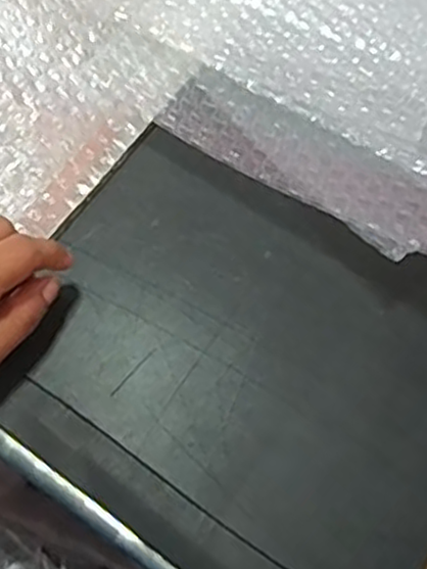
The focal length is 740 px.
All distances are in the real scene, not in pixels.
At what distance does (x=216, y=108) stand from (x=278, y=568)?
247 millimetres

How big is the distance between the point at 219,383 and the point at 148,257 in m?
0.081

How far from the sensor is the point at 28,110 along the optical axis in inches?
16.59

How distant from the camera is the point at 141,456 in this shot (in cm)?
37.8

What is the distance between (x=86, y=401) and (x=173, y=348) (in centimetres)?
5.1

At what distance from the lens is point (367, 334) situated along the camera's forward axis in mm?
407

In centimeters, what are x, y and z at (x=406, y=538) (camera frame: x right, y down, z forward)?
(8.7, 11.4, 36.0)

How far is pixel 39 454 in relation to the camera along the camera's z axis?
37.9 centimetres

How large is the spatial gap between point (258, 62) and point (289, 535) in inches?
10.05

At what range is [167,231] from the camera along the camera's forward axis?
16.76 inches

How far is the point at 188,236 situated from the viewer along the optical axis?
1.395ft

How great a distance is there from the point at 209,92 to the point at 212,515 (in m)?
0.236

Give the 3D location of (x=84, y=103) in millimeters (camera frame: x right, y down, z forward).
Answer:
(-78, -108, 436)

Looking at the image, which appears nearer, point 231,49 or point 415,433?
point 415,433

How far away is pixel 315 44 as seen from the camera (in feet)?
1.434

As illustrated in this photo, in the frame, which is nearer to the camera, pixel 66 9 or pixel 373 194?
pixel 373 194

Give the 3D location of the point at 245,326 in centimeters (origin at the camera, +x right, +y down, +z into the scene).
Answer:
(1.7, 2.2, 40.5)

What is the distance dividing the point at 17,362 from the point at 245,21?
0.783 feet

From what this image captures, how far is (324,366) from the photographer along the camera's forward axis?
39.8 cm

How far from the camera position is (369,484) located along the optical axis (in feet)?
1.225

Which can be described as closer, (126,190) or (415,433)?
(415,433)
